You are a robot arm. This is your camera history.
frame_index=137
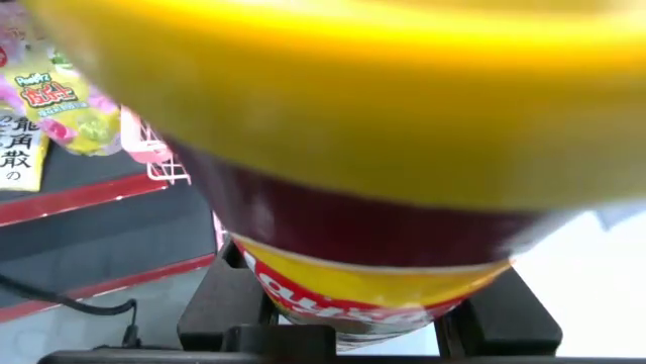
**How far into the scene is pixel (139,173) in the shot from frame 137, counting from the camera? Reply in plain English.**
The depth is 0.602 meters.

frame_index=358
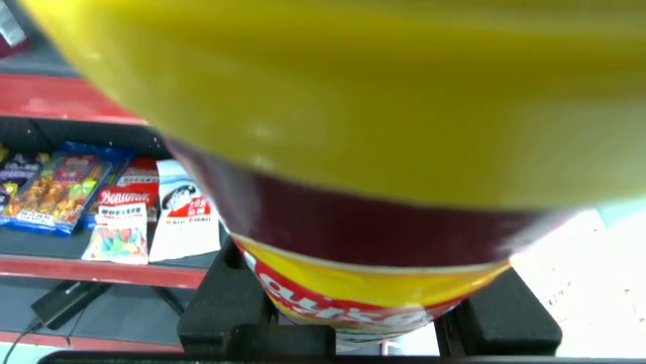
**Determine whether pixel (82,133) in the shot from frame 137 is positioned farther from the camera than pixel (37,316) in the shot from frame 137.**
no

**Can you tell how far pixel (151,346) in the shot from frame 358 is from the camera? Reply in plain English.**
Estimated at 0.907 meters.

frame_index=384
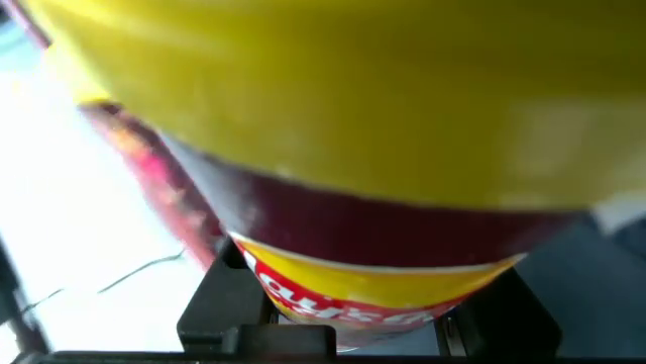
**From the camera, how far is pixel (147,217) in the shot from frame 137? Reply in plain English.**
Roughly 0.972 meters.

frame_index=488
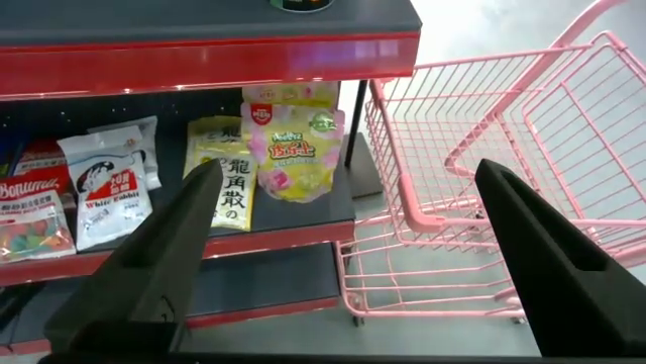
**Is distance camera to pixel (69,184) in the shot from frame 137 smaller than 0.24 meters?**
no

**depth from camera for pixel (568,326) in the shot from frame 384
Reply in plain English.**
Roughly 0.294 meters from the viewpoint.

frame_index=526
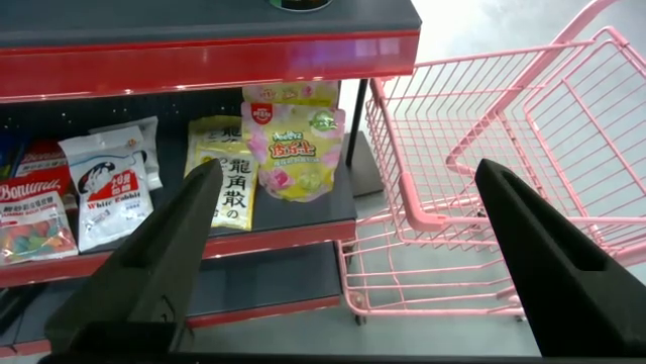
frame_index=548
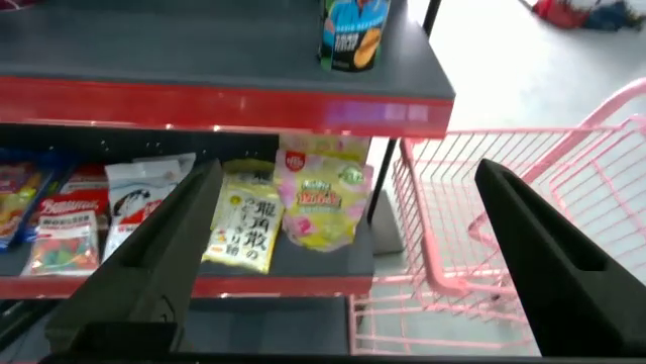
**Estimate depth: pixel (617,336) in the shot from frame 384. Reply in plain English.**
About 0.286 meters from the camera.

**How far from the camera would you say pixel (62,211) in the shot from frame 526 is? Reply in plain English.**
0.597 meters from the camera.

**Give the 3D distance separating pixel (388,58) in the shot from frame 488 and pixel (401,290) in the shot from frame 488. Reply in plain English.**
roughly 0.906 meters

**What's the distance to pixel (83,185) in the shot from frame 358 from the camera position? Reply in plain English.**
The depth is 0.722 meters.

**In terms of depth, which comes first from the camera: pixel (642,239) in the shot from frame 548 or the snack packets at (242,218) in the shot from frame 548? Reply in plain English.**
The snack packets at (242,218) in the shot from frame 548 is closer to the camera.

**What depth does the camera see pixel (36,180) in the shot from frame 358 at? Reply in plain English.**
It's roughly 0.726 meters from the lens.

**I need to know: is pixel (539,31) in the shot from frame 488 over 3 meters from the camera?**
no

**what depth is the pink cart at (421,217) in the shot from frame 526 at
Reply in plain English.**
Looks like 0.427 meters.

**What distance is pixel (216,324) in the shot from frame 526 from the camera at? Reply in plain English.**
Approximately 0.959 meters.

